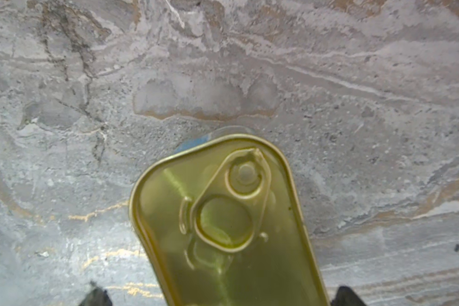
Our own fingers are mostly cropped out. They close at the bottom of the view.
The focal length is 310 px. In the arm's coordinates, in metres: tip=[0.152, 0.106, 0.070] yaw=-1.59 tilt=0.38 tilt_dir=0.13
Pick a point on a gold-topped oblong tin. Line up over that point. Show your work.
Gold-topped oblong tin: pixel (230, 240)
Going straight down, the gripper lands at: (218, 280)
Gap right in the image ≈ 0.004 m
Gap up in the image ≈ 0.013 m
Image right, in the arm's axes = (cos(yaw), sin(yaw)) = (cos(-1.59), sin(-1.59)) = (-0.019, -1.000)
Image up, in the arm's axes = (-sin(yaw), cos(yaw)) = (1.000, -0.019)
Move = gap right · image right + gap up · image up = 0.004 · (-0.019, -1.000) + 0.013 · (1.000, -0.019) = (0.013, -0.004) m
Goal = tip + move = (0.152, 0.106) + (0.013, -0.004) = (0.165, 0.102) m
Length of the move = √(0.013² + (-0.004)²) = 0.014 m
Lined up to begin with (within 0.02 m)? 0.014 < 0.02, so yes
